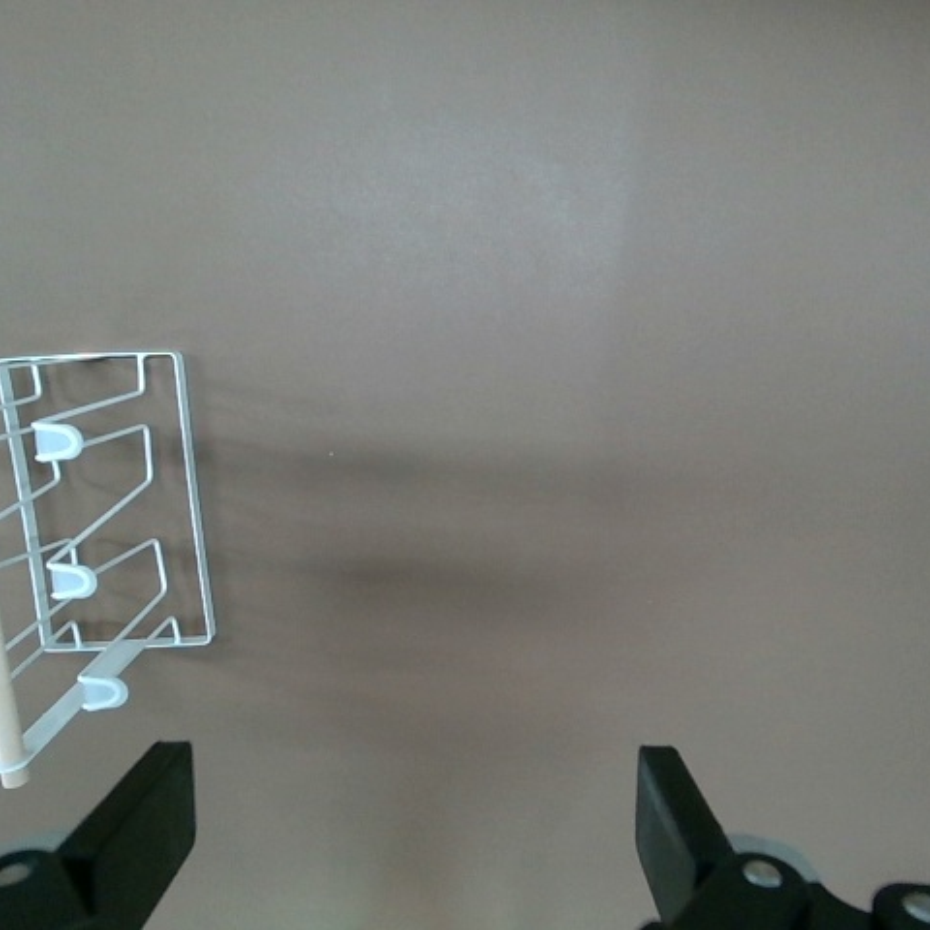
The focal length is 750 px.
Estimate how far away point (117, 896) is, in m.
0.120
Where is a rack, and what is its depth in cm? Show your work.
Pixel: (115, 560)
Endpoints: (6, 359), (51, 738)
Apparent size = √((51 − 6)² + (738 − 359)²) = 382 px
Real size ≈ 26.6 cm
Distance from the camera = focal length × real size ÷ apparent size = 750 × 26.6 ÷ 382 = 52.2 cm
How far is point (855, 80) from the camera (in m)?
0.511
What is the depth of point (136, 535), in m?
0.578
